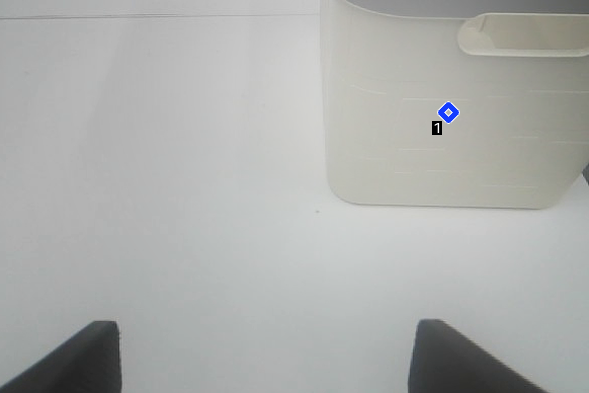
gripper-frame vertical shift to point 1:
Up by 16 millimeters
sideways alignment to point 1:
Right by 139 millimeters
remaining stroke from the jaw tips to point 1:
273 millimeters
